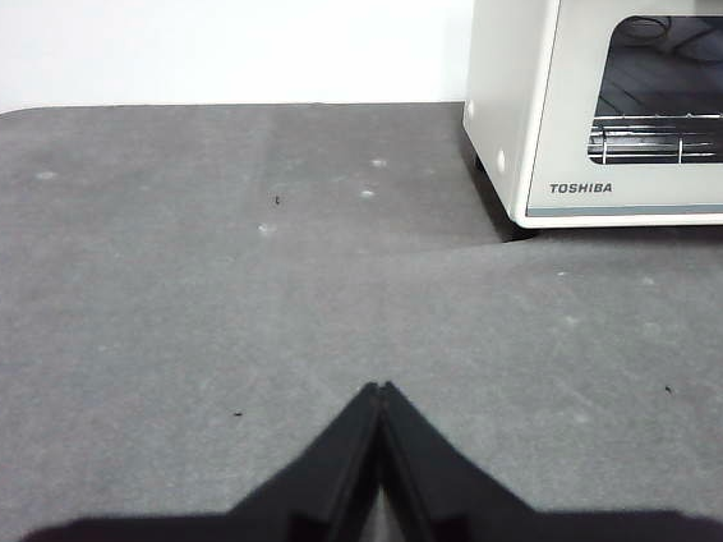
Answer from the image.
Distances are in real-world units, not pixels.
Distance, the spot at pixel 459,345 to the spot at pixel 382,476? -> 214 mm or so.
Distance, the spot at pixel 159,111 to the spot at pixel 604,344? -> 555 mm or so.
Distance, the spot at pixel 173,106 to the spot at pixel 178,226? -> 309 mm or so.
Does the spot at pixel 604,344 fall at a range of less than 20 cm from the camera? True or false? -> false
